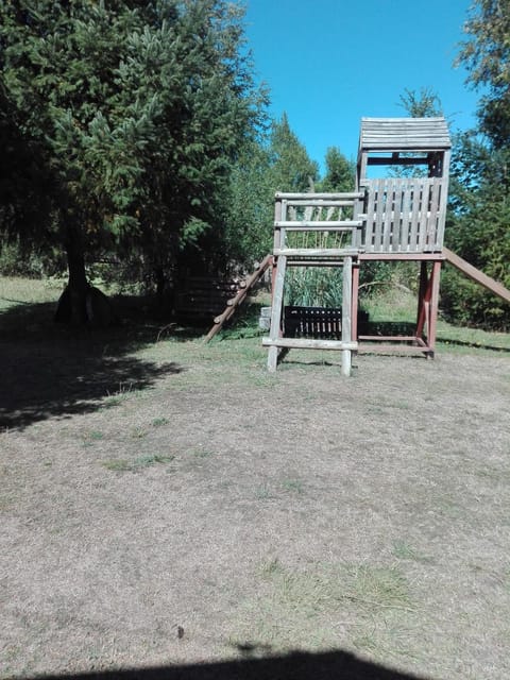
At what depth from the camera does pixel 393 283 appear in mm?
16281

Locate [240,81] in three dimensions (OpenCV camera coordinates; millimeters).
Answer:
(-558, -10058, 19156)

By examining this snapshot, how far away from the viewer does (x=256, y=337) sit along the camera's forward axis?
10609 mm

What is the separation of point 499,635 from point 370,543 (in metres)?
0.83

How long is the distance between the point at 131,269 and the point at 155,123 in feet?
23.9

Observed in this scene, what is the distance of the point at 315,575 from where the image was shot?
261cm

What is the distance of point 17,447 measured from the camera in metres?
4.24

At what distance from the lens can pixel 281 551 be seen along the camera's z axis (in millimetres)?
2824

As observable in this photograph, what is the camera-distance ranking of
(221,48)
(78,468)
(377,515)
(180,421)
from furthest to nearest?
(221,48) > (180,421) > (78,468) > (377,515)

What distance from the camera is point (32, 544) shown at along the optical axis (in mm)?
2842

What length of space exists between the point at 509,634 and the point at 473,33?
18001 millimetres

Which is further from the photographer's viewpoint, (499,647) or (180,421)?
(180,421)

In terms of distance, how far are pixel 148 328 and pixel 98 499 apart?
8295mm

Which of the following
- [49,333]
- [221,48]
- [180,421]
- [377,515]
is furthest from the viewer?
[221,48]

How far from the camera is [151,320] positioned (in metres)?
12.9

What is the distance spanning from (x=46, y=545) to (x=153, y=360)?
208 inches

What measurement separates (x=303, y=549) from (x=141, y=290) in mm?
14037

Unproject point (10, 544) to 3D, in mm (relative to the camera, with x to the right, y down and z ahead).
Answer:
(-1409, 1176, 2834)

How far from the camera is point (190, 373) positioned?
7.19m

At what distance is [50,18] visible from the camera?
852cm

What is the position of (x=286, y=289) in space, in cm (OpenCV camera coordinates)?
(81, -130, 1272)

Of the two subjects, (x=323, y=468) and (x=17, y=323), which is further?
(x=17, y=323)

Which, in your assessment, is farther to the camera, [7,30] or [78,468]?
[7,30]
